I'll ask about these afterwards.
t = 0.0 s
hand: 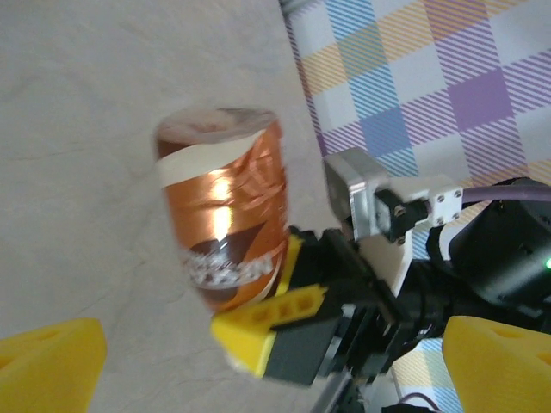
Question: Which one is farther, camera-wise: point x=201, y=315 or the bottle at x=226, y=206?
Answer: Point x=201, y=315.

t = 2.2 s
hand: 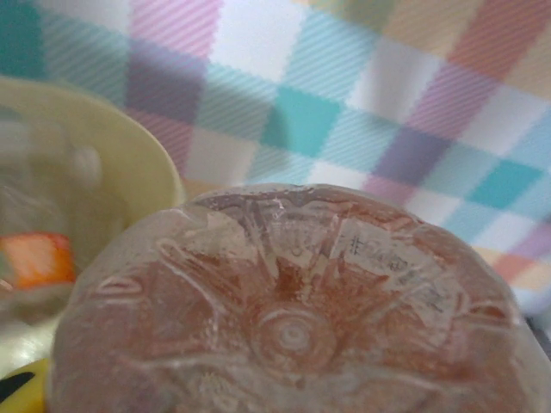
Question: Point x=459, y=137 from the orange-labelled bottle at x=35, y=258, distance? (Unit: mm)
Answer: 512 mm.

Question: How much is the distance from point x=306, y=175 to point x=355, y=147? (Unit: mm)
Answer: 80 mm.

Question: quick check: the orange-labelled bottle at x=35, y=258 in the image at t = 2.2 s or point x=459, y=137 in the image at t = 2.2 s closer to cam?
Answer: The orange-labelled bottle at x=35, y=258 in the image at t = 2.2 s.

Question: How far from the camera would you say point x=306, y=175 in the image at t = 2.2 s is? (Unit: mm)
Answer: 502 mm.

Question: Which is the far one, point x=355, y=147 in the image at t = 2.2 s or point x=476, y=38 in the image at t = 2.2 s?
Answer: Point x=355, y=147 in the image at t = 2.2 s.

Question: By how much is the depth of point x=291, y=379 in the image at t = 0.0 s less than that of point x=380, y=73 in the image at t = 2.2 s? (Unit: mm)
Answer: 213 mm.

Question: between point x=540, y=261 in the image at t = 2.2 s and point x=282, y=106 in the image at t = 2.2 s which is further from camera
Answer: Point x=540, y=261 in the image at t = 2.2 s.

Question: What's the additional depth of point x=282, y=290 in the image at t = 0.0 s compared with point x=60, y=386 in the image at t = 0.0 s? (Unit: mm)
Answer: 154 mm.

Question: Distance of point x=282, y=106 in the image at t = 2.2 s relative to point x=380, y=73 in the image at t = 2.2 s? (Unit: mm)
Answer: 124 mm.

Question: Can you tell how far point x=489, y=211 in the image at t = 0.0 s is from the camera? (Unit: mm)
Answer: 199 mm.

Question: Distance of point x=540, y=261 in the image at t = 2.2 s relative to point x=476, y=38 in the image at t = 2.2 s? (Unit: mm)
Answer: 512 mm.

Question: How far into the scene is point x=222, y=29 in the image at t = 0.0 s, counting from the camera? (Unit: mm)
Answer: 502 mm.

